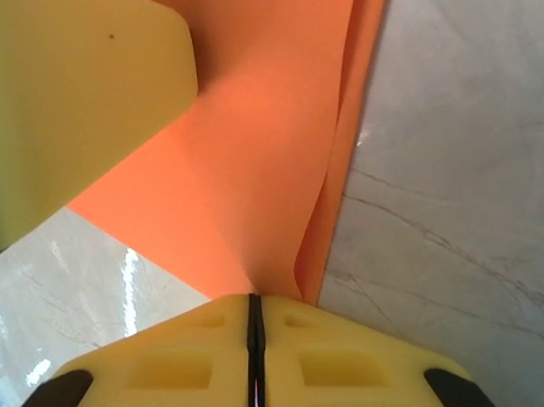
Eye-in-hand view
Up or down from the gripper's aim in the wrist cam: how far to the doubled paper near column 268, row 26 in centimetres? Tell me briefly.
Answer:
5.6 cm up.
